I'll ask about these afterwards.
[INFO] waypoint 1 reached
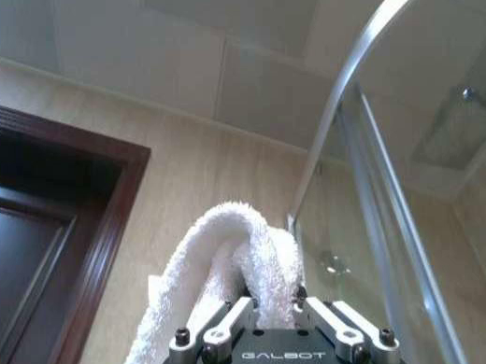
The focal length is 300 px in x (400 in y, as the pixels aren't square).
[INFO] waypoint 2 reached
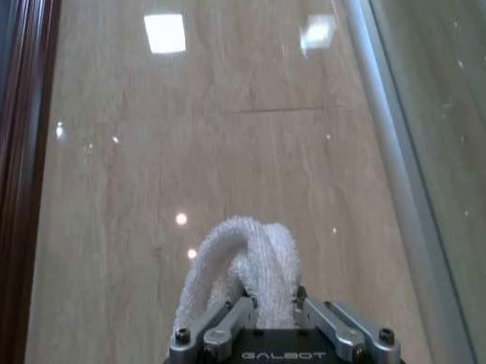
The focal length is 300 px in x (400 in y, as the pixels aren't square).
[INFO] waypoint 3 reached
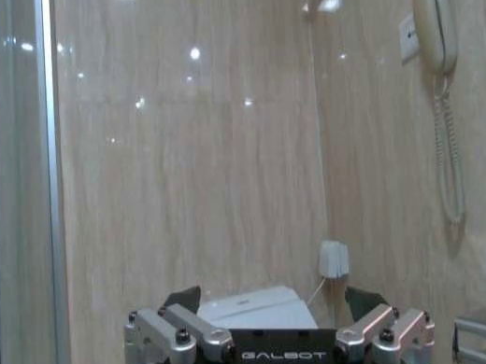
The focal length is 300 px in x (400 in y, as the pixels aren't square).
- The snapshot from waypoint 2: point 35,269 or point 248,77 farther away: point 248,77
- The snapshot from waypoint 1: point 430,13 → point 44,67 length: 144 centimetres
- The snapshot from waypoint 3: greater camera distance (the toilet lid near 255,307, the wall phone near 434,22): the toilet lid
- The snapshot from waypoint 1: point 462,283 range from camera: 108 centimetres
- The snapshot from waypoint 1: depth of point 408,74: 111 centimetres
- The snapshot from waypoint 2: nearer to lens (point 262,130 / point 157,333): point 157,333
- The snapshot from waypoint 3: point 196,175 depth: 106 centimetres
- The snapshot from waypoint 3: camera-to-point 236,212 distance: 108 centimetres
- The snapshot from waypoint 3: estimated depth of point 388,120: 87 centimetres
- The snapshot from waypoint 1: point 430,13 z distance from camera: 100 centimetres
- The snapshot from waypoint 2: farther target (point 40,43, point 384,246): point 40,43
